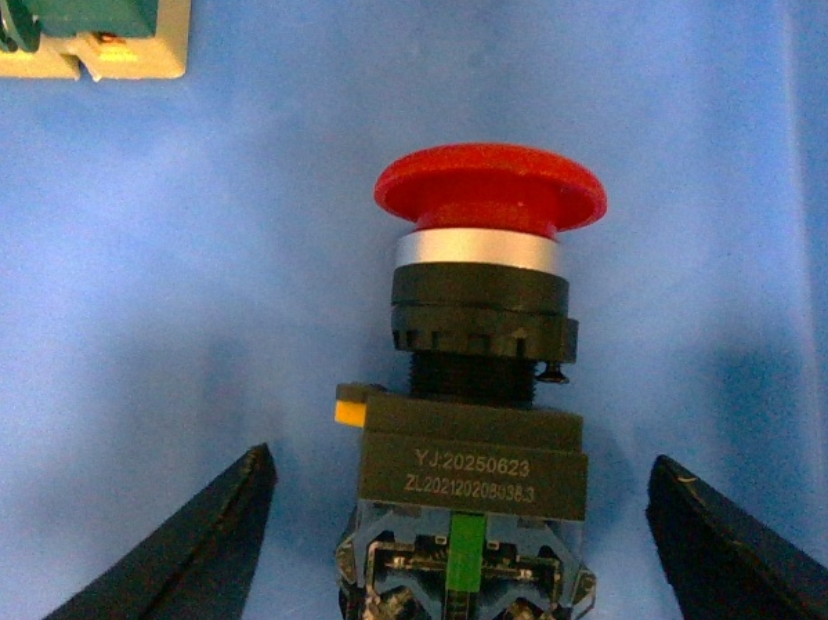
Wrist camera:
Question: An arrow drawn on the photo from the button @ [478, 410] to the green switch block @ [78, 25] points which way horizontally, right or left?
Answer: left

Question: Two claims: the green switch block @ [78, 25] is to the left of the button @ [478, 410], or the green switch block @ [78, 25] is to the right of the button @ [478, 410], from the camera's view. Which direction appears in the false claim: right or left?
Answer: right

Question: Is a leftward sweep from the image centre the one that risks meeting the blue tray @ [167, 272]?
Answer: yes

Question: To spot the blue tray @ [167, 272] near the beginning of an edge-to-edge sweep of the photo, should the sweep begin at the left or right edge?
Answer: left

